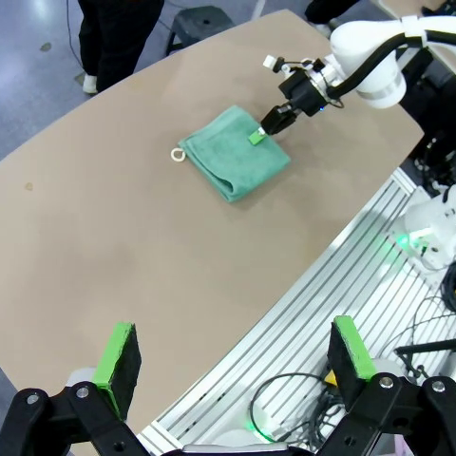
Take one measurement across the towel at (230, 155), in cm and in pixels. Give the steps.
Physical span ≈ 15.1 cm
Edge pixels: (206, 178), (258, 130)
Apparent span = √((258 - 206)² + (178 - 130)²) = 71 px
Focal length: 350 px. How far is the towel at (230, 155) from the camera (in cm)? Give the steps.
Depth = focal length · physical span / apparent span = 350 · 15.1 / 71 = 74.4 cm
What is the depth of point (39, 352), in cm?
52.1
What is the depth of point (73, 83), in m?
1.70
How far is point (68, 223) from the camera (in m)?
0.61
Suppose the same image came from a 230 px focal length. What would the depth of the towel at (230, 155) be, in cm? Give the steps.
Depth = focal length · physical span / apparent span = 230 · 15.1 / 71 = 48.9 cm
